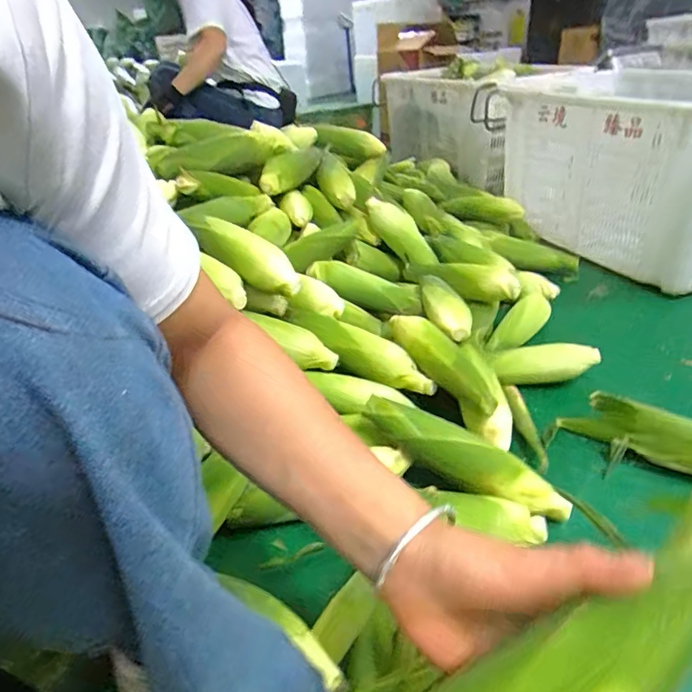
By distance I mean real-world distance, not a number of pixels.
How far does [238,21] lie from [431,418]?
1.787m

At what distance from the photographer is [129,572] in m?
0.174

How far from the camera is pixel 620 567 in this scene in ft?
0.679

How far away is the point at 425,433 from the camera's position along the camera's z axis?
59.0cm

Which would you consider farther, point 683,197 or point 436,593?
point 683,197

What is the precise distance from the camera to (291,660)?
0.267 metres

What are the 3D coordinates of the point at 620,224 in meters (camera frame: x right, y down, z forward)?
(0.677, -0.299, 1.160)

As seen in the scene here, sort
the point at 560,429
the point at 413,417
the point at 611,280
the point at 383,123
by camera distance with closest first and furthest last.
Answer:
the point at 413,417
the point at 560,429
the point at 611,280
the point at 383,123

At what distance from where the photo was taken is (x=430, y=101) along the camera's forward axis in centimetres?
159.8

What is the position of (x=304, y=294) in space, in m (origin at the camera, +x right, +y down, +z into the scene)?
(-0.067, -0.084, 0.783)

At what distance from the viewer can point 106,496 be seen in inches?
6.27

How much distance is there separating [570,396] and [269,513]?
0.666 meters

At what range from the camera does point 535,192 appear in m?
1.344

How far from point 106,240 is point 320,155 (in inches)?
37.59

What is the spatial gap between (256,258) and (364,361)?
0.217 meters

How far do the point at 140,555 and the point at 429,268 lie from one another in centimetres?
86.4

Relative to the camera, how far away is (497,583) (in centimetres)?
22.8

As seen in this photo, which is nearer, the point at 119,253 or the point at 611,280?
the point at 119,253

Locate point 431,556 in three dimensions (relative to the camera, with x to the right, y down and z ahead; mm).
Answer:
(45, 111, 248)

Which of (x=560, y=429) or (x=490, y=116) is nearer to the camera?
(x=560, y=429)

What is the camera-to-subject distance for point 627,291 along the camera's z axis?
1021mm

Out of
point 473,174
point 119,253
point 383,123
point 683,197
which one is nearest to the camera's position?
point 119,253

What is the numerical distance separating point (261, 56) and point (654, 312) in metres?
1.606
